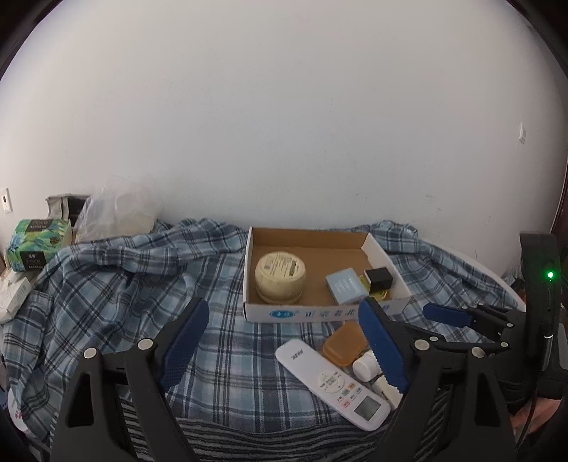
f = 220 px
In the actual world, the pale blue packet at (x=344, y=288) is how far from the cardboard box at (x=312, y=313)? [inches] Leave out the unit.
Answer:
2.8
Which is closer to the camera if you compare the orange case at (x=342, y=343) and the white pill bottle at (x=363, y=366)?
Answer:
white pill bottle
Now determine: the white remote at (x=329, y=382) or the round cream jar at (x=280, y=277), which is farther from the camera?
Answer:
round cream jar
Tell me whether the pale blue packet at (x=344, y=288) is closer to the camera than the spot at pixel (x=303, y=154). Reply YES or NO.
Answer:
YES
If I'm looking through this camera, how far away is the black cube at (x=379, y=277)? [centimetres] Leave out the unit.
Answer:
30.7
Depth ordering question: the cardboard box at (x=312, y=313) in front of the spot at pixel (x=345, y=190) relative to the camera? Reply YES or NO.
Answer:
YES
